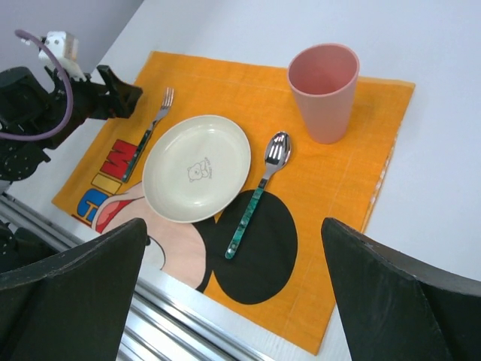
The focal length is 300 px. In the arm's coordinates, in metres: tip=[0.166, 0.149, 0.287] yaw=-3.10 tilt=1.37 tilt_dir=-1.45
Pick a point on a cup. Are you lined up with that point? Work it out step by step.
Cup: pixel (323, 71)
Spot straight below the gripper: (302, 292)
Error right in the picture ≈ 0.066 m
Error up in the picture ≈ 0.273 m
Picture right, in the arm's axes = (cos(yaw), sin(yaw)) = (cos(-3.10), sin(-3.10)) = (-0.999, -0.042)
Picture up, in the arm's axes = (-sin(yaw), cos(yaw)) = (0.042, -0.999)
Move = error right * picture right + error up * picture up = 0.066 * (-0.999, -0.042) + 0.273 * (0.042, -0.999) = (-0.054, -0.275) m
Target = tip + move = (0.166, 0.149) + (-0.054, -0.275) = (0.112, -0.126) m
Distance to move = sqrt((-0.054)^2 + (-0.275)^2) = 0.280 m
Lined up (within 0.02 m)? 0.280 >= 0.02, so no
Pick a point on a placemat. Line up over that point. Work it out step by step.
Placemat: pixel (276, 282)
Spot straight below the gripper: (302, 292)
Error right in the picture ≈ -0.033 m
Error up in the picture ≈ 0.013 m
Picture right, in the arm's axes = (cos(yaw), sin(yaw)) = (cos(-3.10), sin(-3.10)) = (-0.999, -0.042)
Picture up, in the arm's axes = (-sin(yaw), cos(yaw)) = (0.042, -0.999)
Move = error right * picture right + error up * picture up = -0.033 * (-0.999, -0.042) + 0.013 * (0.042, -0.999) = (0.034, -0.012) m
Target = tip + move = (0.166, 0.149) + (0.034, -0.012) = (0.200, 0.137) m
Distance to move = sqrt(0.034^2 + (-0.012)^2) = 0.036 m
Lined up to begin with (within 0.02 m)? 0.036 >= 0.02, so no
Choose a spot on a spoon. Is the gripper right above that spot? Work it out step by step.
Spoon: pixel (278, 150)
Spot straight below the gripper: (302, 292)
Error right in the picture ≈ -0.015 m
Error up in the picture ≈ 0.205 m
Picture right, in the arm's axes = (cos(yaw), sin(yaw)) = (cos(-3.10), sin(-3.10)) = (-0.999, -0.042)
Picture up, in the arm's axes = (-sin(yaw), cos(yaw)) = (0.042, -0.999)
Move = error right * picture right + error up * picture up = -0.015 * (-0.999, -0.042) + 0.205 * (0.042, -0.999) = (0.024, -0.204) m
Target = tip + move = (0.166, 0.149) + (0.024, -0.204) = (0.190, -0.055) m
Distance to move = sqrt(0.024^2 + (-0.204)^2) = 0.205 m
Lined up (within 0.02 m)? 0.205 >= 0.02, so no
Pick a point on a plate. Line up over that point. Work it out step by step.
Plate: pixel (198, 165)
Spot straight below the gripper: (302, 292)
Error right in the picture ≈ -0.160 m
Error up in the picture ≈ 0.215 m
Picture right, in the arm's axes = (cos(yaw), sin(yaw)) = (cos(-3.10), sin(-3.10)) = (-0.999, -0.042)
Picture up, in the arm's axes = (-sin(yaw), cos(yaw)) = (0.042, -0.999)
Move = error right * picture right + error up * picture up = -0.160 * (-0.999, -0.042) + 0.215 * (0.042, -0.999) = (0.169, -0.208) m
Target = tip + move = (0.166, 0.149) + (0.169, -0.208) = (0.335, -0.059) m
Distance to move = sqrt(0.169^2 + (-0.208)^2) = 0.268 m
Lined up to begin with (within 0.02 m)? 0.268 >= 0.02, so no
